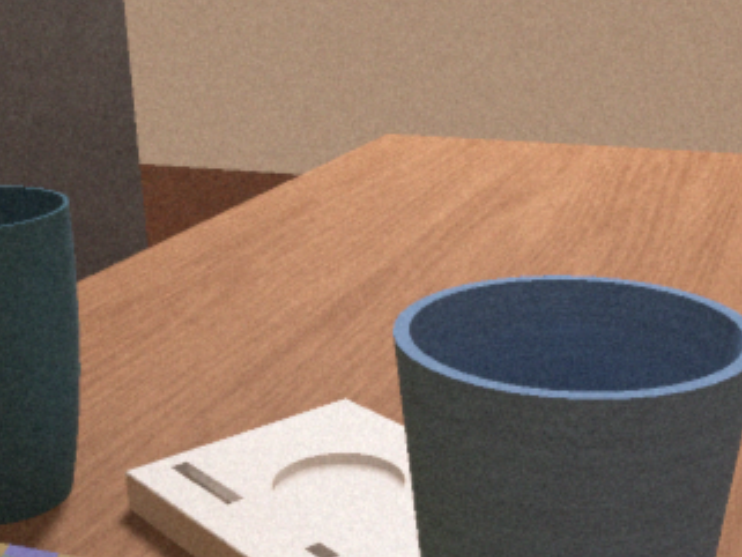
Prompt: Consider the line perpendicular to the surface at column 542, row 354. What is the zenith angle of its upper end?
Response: 84°

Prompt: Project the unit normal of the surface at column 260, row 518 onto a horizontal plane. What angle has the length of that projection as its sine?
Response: 0°

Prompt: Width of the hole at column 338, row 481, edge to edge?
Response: 4 centimeters

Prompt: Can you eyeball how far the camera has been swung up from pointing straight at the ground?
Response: 73°

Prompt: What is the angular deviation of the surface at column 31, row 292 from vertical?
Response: 2°

